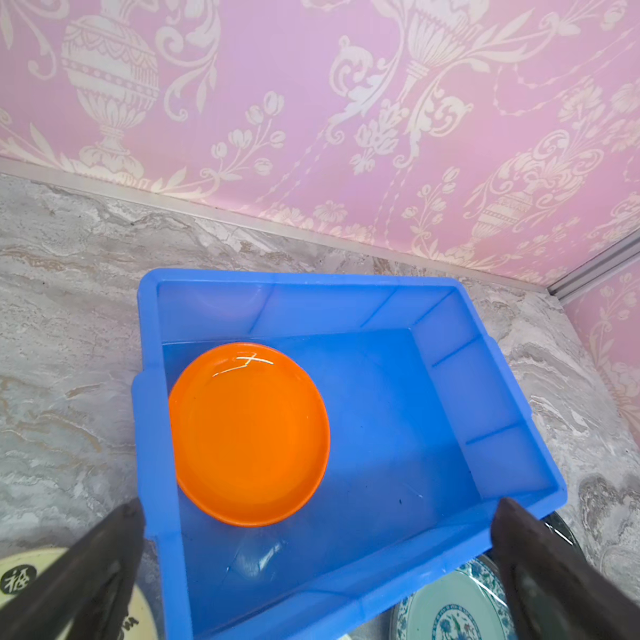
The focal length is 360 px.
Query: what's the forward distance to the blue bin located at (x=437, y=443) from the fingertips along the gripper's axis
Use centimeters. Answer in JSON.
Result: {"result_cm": 25.1}
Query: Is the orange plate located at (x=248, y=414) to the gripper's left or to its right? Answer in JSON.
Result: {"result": "left"}
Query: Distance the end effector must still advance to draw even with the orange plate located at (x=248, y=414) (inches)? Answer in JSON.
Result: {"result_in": 7.7}
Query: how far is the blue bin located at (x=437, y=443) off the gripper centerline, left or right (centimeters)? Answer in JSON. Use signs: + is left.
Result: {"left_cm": -14.4}
